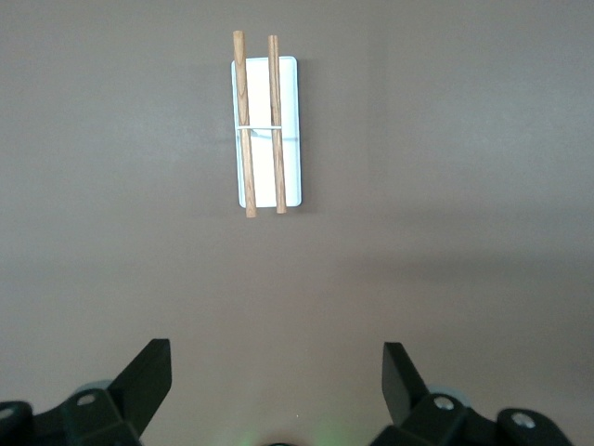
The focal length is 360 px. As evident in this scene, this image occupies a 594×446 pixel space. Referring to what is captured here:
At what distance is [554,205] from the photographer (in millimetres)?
594

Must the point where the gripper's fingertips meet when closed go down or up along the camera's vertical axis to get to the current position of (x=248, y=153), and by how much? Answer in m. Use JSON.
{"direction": "up", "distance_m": 0.160}

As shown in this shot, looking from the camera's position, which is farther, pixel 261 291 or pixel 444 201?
pixel 261 291

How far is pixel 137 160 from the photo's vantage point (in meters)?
0.62

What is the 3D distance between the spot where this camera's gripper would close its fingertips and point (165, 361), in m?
0.05

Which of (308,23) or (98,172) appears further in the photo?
(98,172)

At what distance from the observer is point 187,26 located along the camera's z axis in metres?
0.58

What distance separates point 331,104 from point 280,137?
0.431ft

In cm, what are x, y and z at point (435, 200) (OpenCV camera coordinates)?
(22.8, -4.5, 60.4)

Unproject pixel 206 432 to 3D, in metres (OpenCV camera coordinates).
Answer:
(-0.181, 0.398, 0.692)

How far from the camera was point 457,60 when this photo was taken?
56.8 centimetres

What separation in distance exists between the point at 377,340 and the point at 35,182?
0.67m

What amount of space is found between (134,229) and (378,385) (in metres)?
0.52

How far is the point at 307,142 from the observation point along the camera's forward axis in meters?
0.60

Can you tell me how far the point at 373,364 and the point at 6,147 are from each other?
2.475 feet

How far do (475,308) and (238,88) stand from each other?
20.87 inches

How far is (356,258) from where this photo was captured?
62.6 cm

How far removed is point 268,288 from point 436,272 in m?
0.29

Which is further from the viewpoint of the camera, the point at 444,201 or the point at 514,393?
the point at 514,393

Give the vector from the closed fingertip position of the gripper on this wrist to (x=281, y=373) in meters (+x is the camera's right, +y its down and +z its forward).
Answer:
(-0.023, 0.208, 0.500)

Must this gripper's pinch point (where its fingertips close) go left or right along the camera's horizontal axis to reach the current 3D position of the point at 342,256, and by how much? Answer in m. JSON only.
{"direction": "right", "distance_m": 0.083}

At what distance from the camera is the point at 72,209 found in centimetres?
63.4

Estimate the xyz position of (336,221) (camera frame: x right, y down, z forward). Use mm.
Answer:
(63, -9, 618)

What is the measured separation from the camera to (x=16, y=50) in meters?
0.59

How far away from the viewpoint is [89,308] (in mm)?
663
